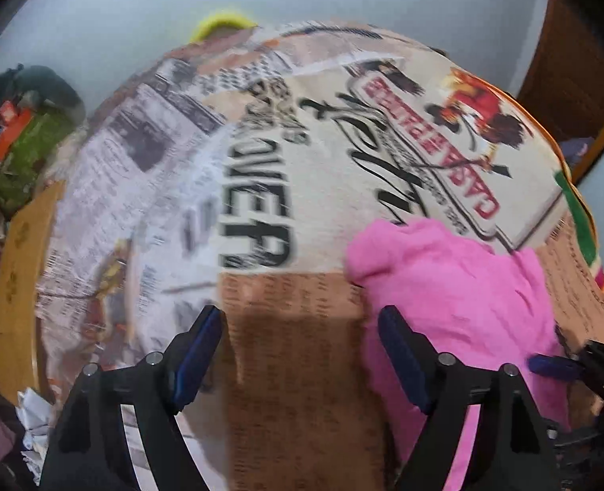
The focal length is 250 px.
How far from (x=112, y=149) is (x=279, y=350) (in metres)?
0.413

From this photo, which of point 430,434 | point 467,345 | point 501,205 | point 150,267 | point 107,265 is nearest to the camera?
point 430,434

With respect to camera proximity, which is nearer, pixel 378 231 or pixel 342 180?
pixel 378 231

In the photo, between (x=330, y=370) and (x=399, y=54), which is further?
(x=399, y=54)

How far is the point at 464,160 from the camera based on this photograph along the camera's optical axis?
9.39 inches

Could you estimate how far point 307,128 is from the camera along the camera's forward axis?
8.37 inches

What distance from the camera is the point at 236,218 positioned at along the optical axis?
0.465ft

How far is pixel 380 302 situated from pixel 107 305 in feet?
1.002

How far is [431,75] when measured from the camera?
0.276m

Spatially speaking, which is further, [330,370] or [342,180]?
[342,180]

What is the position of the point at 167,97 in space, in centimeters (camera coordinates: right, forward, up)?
(-22.1, 30.6, 24.6)

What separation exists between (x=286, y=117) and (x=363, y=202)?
18.1 centimetres

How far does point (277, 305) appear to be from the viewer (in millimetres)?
132

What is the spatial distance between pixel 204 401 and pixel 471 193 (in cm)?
31.3

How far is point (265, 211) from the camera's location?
148 mm

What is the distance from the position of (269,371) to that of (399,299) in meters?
0.083

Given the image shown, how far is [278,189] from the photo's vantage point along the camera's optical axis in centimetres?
15.9

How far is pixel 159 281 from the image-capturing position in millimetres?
149

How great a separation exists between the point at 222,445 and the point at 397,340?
0.382 feet

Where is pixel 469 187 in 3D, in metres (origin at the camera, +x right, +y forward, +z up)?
(0.194, 0.229, 0.066)

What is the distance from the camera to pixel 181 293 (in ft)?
0.415

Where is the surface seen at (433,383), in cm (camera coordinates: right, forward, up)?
(4.3, 6.3, -4.5)

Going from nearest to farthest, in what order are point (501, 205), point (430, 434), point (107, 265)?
point (430, 434)
point (501, 205)
point (107, 265)
